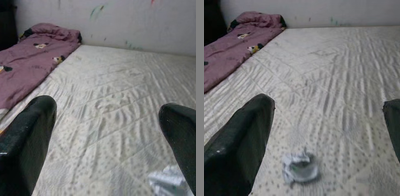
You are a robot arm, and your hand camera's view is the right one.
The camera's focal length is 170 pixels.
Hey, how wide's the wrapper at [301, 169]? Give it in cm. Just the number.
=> 8.1
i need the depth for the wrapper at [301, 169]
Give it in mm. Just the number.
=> 351
